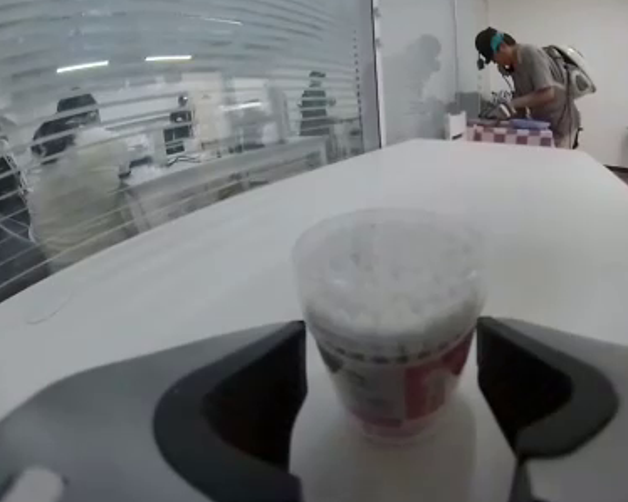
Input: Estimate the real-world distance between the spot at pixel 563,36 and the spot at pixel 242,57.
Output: ~397.8 centimetres
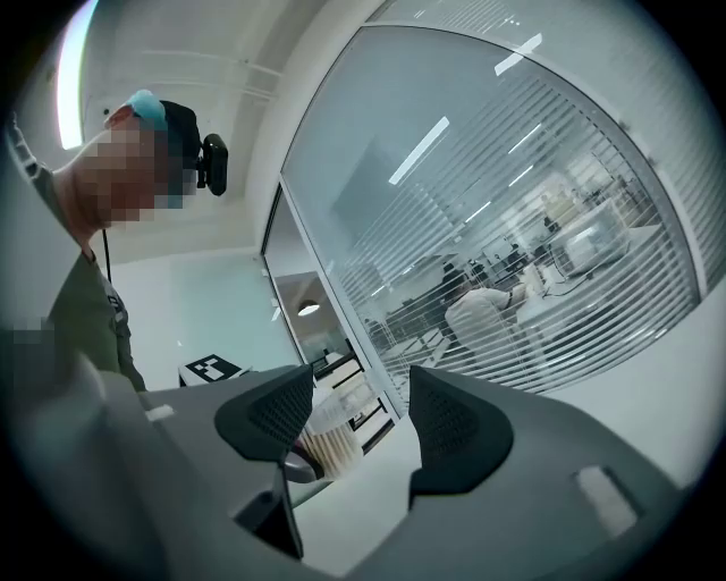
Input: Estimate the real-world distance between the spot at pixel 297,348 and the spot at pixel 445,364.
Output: ~125.8 centimetres
